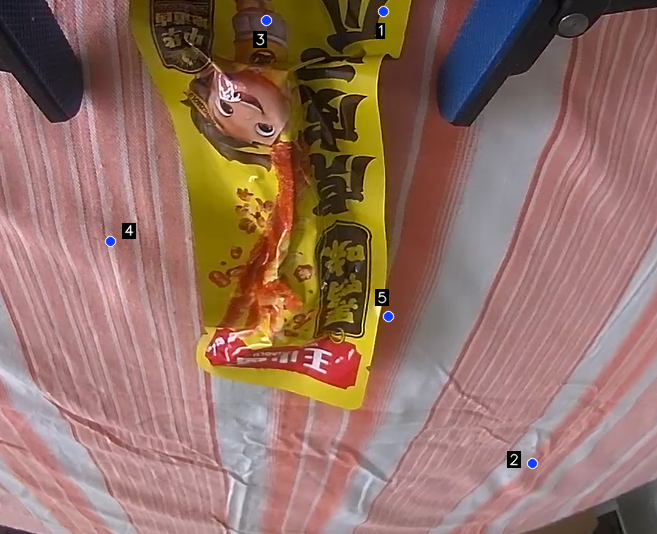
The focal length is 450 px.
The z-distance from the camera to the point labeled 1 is 9.7 centimetres.
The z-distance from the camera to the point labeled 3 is 9.3 centimetres.
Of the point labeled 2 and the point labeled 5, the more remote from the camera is the point labeled 2.
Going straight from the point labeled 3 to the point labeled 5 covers 11.3 centimetres.
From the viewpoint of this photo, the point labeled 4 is 13.1 centimetres away.
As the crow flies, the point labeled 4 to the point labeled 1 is 10.5 centimetres.
